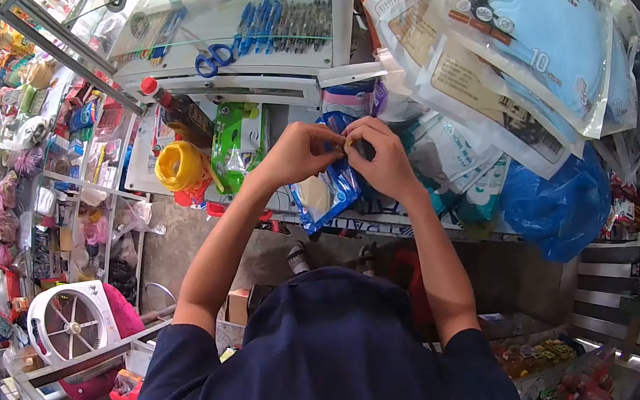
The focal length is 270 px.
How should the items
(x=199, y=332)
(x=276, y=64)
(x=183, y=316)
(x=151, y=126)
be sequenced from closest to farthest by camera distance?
(x=199, y=332) < (x=183, y=316) < (x=276, y=64) < (x=151, y=126)

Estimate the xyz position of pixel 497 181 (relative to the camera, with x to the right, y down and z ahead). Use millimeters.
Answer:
(350, -33, 450)

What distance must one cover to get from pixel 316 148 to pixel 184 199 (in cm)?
38.0

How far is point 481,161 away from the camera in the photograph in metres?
0.42

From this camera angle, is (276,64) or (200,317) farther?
(276,64)

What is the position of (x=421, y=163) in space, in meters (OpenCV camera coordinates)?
(0.193, -0.069, 0.489)

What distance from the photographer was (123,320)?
0.77 metres

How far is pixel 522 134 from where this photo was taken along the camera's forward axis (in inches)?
7.25

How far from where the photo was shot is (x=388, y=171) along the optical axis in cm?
38.9

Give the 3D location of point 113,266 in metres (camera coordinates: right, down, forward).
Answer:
(-1.289, 0.439, 1.314)

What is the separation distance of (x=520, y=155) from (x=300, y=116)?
53.7 centimetres

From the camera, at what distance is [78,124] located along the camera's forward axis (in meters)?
0.96

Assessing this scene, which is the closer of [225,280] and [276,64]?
[225,280]

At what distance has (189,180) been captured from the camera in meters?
0.57

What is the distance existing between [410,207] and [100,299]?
108.2 centimetres

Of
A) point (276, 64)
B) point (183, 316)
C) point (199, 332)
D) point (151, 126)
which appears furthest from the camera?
point (151, 126)

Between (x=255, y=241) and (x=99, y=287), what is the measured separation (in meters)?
0.97

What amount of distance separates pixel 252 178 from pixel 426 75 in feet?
0.87

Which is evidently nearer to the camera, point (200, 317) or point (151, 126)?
point (200, 317)

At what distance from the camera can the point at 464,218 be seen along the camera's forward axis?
554 mm

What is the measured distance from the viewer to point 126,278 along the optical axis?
137.9cm

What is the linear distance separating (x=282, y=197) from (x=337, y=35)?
0.37 metres

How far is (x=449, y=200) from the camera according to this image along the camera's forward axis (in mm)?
563
